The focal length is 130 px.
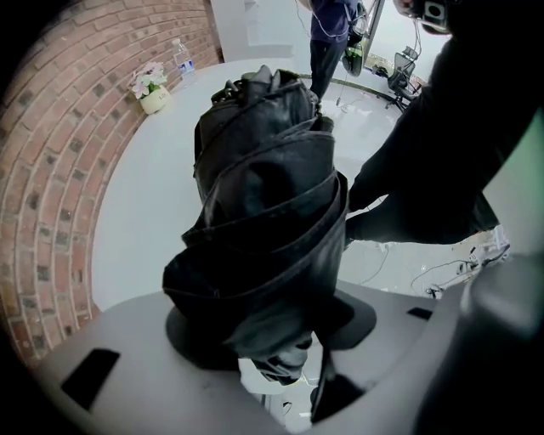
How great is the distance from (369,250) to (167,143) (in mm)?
1339

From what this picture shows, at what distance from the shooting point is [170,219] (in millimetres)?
201

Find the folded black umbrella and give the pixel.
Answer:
(263, 203)

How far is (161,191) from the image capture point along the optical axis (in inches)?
8.56

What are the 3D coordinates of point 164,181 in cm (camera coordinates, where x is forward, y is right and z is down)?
(22.4, -23.3, -7.3)

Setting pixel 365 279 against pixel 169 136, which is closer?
pixel 169 136

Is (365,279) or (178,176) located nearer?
(178,176)

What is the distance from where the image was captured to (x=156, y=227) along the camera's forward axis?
0.197 m

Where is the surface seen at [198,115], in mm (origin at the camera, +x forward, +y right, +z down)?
(280, -210, -282)

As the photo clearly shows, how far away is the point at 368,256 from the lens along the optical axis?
2.891 ft

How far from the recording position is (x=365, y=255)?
885 millimetres

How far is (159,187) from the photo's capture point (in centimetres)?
22.0

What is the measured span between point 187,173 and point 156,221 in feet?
0.371

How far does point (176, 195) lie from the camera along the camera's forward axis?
0.702 ft

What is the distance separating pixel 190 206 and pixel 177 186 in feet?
0.200

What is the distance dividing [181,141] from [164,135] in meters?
0.097

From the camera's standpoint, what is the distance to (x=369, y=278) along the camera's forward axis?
840 millimetres
